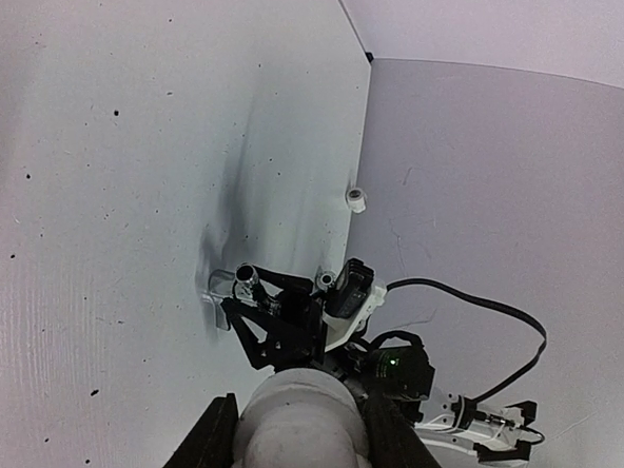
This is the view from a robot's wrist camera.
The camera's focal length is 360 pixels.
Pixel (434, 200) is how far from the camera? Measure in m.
0.770 meters
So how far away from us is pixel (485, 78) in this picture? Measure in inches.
29.0 inches
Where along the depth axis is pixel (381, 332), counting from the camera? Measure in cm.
79.4 centimeters
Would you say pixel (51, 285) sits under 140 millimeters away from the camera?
No
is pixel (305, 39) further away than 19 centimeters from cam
Yes
